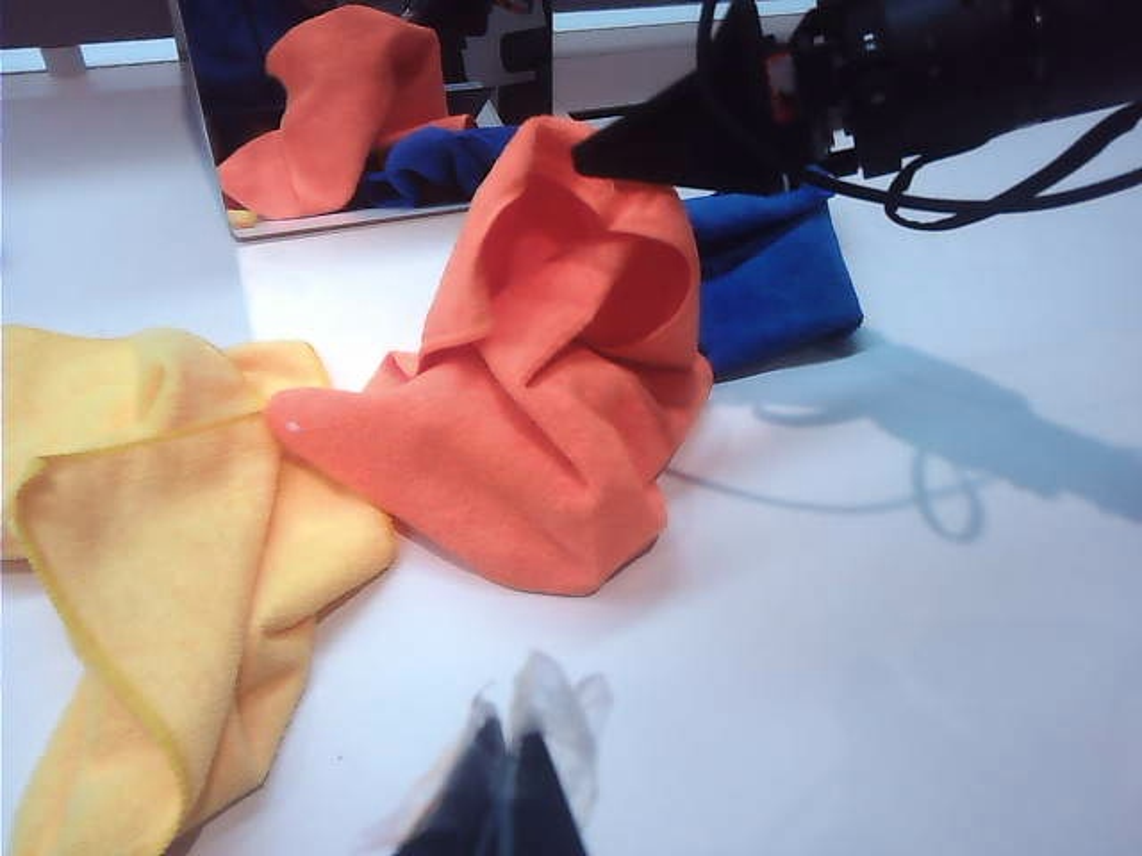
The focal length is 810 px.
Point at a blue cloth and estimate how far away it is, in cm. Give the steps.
Pixel: (434, 164)
Opposite edges: (438, 129), (438, 202)
Size in pixels = 202 - 129 = 73 px
Physical size ≈ 4.2 cm
Distance = focal length × physical size / size in pixels = 810 × 4.2 / 73 = 46.6 cm
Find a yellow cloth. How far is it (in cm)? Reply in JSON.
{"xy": [188, 551], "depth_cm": 29.4}
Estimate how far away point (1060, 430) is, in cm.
44.9
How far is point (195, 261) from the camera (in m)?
0.44
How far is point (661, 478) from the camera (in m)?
0.39
